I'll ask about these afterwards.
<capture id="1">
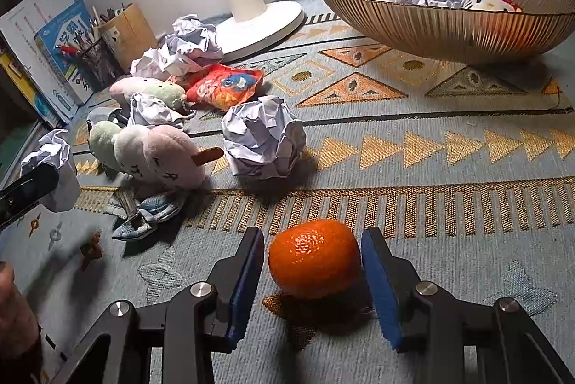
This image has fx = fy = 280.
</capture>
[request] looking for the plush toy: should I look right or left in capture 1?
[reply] left
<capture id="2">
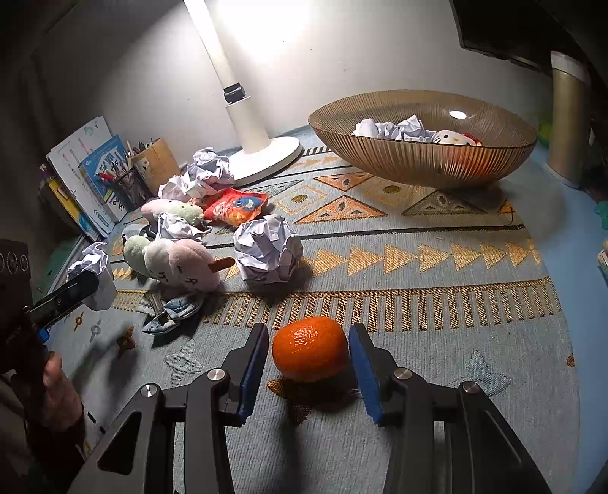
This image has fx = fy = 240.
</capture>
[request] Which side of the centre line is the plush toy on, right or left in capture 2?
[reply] left
